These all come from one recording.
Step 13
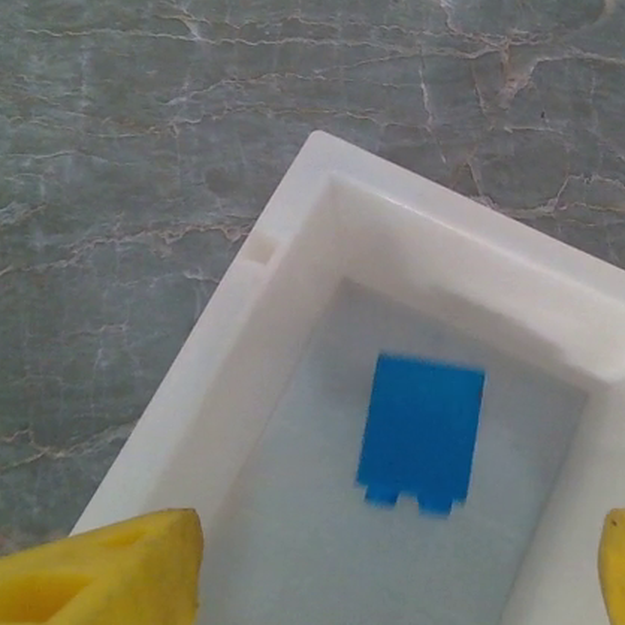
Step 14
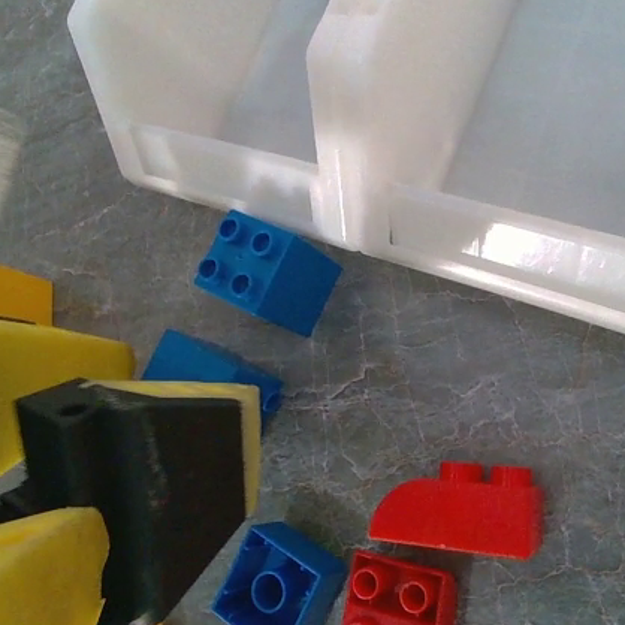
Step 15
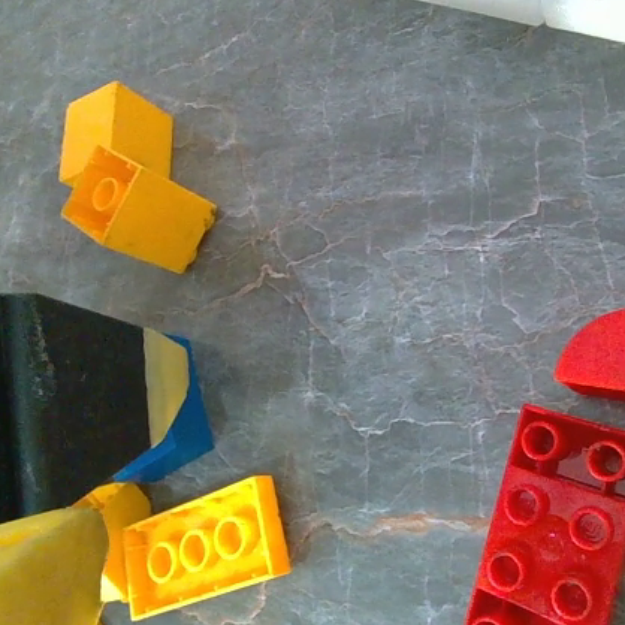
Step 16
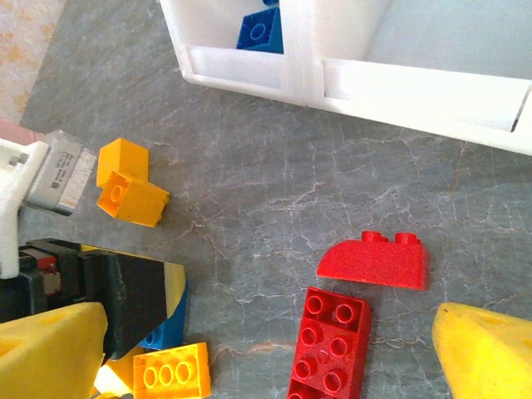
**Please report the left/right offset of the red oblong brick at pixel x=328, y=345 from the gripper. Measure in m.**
Right: 0.029 meters

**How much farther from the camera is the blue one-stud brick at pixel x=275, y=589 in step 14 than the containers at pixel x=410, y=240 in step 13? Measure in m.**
0.036 meters

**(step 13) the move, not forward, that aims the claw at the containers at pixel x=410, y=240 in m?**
Right: 0.002 meters, up: 0.021 meters

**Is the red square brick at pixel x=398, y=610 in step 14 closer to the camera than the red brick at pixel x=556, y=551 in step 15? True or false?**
False

